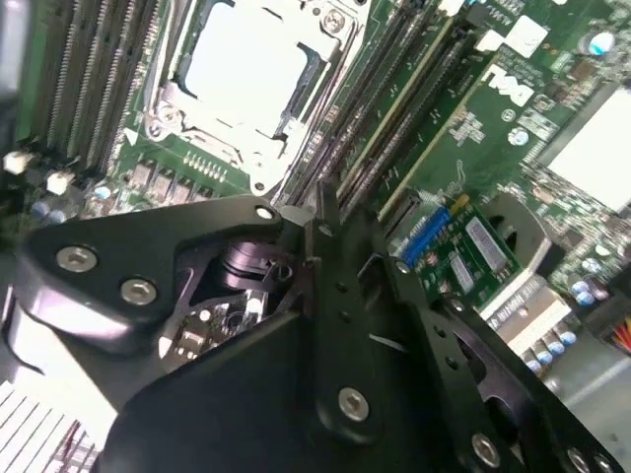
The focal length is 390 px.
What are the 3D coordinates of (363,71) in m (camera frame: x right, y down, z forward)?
(0.021, -0.070, 0.167)

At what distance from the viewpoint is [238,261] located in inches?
4.20

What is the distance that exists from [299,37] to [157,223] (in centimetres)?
11.0

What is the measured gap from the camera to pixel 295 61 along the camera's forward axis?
163 mm

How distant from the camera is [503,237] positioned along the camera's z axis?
5.98 inches

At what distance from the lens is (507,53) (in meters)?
0.162

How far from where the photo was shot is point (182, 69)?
0.167 metres

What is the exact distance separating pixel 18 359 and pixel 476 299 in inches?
5.36

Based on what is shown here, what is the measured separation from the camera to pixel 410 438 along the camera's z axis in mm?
68

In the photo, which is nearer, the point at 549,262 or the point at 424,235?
the point at 549,262

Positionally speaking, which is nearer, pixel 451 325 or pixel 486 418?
pixel 486 418

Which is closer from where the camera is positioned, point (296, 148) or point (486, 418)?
point (486, 418)

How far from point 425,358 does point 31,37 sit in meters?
0.204

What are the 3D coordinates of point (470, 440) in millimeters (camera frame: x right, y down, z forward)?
(26, 35, 65)

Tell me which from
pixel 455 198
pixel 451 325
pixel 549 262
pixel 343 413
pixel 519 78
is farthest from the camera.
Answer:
pixel 455 198

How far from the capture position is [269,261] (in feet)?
0.362

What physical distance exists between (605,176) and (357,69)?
123mm

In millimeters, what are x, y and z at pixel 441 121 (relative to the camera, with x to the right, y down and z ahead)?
(50, -44, 153)

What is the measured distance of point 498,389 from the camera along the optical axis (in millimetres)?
98

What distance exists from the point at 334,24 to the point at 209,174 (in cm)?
9.1

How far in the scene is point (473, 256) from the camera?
6.21 inches

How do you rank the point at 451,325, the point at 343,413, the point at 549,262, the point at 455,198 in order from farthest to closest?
the point at 455,198 → the point at 549,262 → the point at 451,325 → the point at 343,413

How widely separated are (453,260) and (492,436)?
0.108 m
